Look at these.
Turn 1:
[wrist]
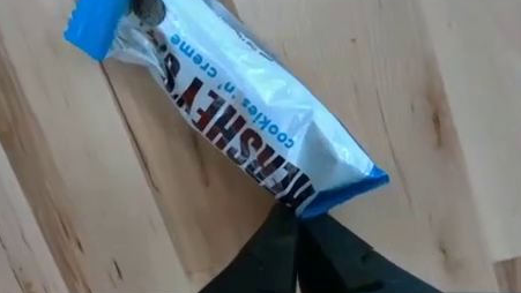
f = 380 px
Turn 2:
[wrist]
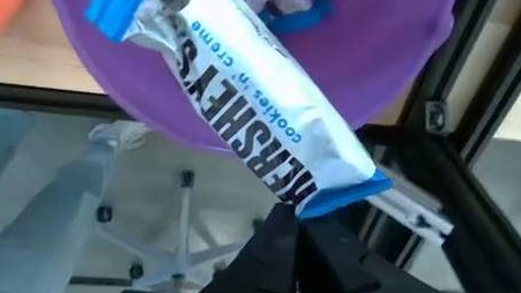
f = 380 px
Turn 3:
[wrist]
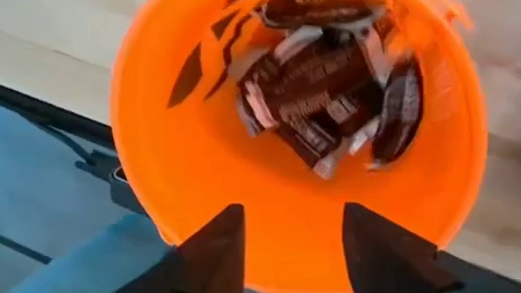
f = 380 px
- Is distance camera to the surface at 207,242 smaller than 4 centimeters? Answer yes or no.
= no
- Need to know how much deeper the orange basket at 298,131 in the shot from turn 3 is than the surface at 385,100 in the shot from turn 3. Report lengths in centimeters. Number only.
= 3.4
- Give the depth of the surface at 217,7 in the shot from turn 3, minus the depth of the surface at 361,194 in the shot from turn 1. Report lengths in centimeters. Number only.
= 9.8
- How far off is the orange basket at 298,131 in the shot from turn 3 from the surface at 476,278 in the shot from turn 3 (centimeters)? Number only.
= 16.6
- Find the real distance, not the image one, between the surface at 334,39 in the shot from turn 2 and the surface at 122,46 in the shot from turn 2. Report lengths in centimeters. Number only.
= 11.4
